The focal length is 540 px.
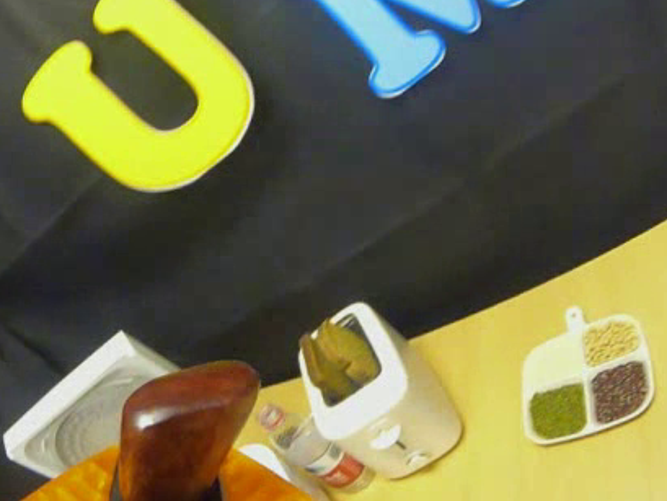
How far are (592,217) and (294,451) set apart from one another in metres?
0.571

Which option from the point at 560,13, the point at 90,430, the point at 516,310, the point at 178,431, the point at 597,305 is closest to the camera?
the point at 178,431

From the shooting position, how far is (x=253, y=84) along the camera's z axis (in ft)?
2.185

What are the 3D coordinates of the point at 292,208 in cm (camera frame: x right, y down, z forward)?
(-6.0, -7.1, 77.6)

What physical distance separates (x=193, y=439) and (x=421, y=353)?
2.522 ft

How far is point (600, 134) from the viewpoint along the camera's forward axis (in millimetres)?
663

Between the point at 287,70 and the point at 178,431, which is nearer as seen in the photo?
the point at 178,431

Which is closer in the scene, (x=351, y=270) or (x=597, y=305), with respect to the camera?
(x=597, y=305)

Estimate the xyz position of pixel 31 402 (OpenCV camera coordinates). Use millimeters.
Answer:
(-561, 350, 854)

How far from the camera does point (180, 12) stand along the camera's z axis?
0.598 m

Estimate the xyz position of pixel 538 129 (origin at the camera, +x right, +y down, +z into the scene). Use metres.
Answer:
(0.301, -0.179, 0.680)

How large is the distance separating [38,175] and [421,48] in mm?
619

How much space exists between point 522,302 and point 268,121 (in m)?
0.483

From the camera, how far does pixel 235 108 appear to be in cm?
68.0

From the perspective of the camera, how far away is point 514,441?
59.8 centimetres

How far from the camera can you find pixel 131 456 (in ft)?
0.299

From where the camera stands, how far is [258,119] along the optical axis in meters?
0.698

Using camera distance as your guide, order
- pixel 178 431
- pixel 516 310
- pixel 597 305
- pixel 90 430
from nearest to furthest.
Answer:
pixel 178 431 → pixel 90 430 → pixel 597 305 → pixel 516 310

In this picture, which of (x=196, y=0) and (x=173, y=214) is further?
(x=173, y=214)

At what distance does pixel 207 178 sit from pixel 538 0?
55.9 cm

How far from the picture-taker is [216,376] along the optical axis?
97mm

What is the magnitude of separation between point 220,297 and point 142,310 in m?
0.148

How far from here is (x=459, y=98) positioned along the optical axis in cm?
67.4
